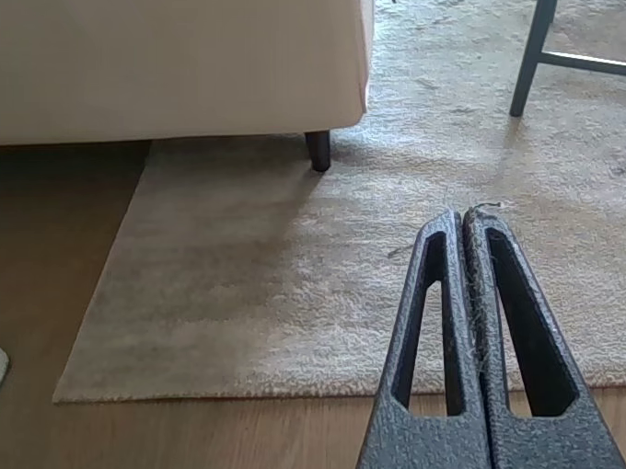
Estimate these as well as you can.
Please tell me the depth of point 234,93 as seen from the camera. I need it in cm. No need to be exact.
I'd estimate 93 centimeters.

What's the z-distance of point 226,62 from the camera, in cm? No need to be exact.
Looks like 89 centimeters.

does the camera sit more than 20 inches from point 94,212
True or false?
true

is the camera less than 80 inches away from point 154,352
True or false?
true

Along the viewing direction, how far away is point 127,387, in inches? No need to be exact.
It's about 35 inches away.

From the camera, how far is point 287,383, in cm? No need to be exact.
Point 287,383 sits about 83 centimeters away.

